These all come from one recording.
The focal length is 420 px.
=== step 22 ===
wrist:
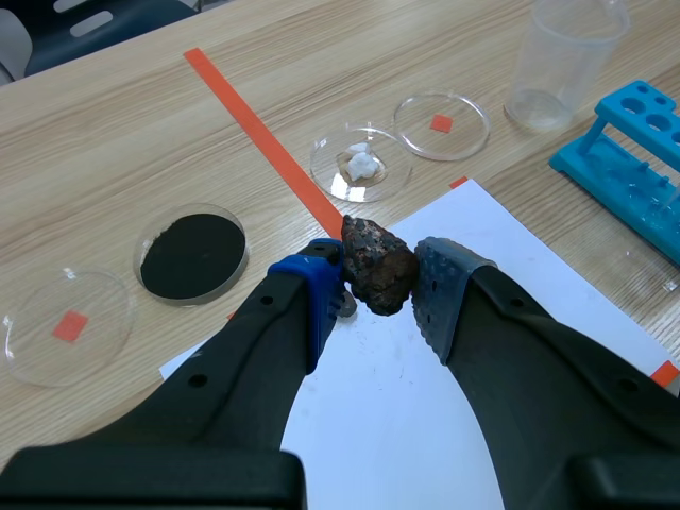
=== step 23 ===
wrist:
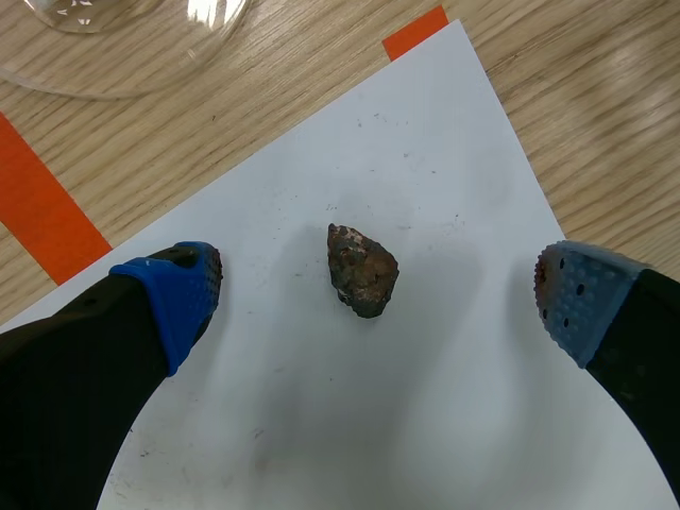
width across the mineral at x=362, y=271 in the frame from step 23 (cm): 2
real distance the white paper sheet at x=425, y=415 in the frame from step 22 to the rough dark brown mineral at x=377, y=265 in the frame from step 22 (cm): 17
